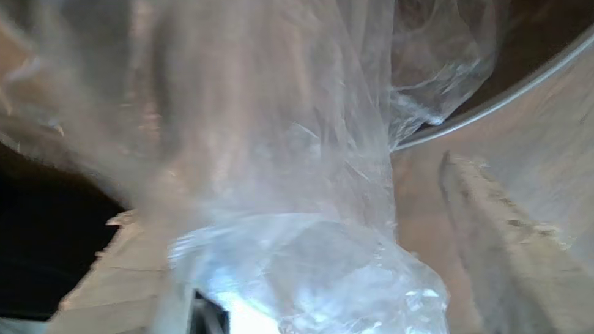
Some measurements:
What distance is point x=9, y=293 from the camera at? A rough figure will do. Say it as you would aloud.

Thirty-five centimetres.

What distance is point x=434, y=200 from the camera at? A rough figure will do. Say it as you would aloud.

Sixty-five centimetres.

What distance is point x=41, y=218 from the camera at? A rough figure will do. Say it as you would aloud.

Forty-six centimetres.

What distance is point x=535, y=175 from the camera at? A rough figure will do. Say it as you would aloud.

Sixty-three centimetres.

